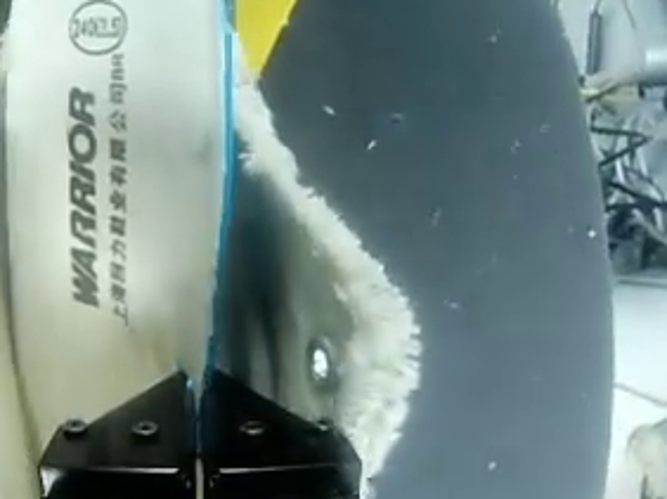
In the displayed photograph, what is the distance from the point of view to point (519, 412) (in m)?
0.187

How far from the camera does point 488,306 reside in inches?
7.22

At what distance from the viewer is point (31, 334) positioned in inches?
3.91

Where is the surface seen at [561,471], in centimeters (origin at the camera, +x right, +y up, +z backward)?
(10.8, -9.9, -19.3)

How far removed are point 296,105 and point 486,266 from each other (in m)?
0.091

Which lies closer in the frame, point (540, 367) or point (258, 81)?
point (258, 81)

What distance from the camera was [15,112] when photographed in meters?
0.095

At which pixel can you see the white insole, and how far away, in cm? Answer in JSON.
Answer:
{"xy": [124, 140], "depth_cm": 9.8}

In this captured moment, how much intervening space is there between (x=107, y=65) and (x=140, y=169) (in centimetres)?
2.5

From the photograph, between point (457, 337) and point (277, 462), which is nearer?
point (277, 462)

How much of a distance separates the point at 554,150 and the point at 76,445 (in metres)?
0.190

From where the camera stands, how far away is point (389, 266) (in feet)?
0.579

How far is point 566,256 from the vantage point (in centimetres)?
18.9

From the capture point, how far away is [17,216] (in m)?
0.096

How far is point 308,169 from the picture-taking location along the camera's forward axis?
0.561ft

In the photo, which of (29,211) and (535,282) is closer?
(29,211)

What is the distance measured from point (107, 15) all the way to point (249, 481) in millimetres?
100

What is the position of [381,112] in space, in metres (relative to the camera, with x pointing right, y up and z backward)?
(0.019, 0.048, -0.175)
